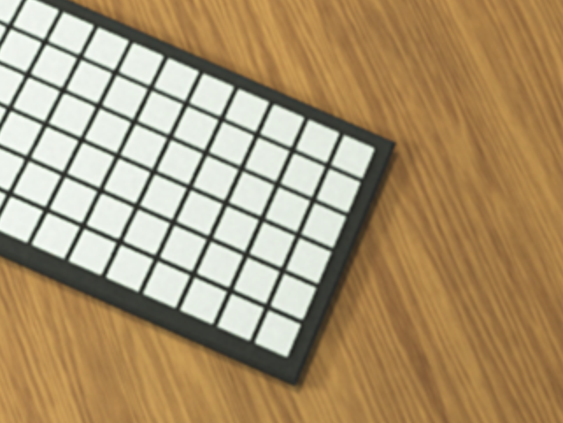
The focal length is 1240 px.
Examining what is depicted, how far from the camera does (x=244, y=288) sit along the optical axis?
0.59 metres

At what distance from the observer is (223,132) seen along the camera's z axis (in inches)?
23.88

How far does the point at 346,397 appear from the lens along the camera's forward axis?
599 millimetres

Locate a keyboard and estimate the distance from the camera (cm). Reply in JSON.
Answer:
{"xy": [41, 127], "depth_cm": 60.0}

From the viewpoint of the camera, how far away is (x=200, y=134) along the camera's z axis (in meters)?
0.60

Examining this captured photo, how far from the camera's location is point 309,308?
0.59m

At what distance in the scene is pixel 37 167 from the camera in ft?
1.95
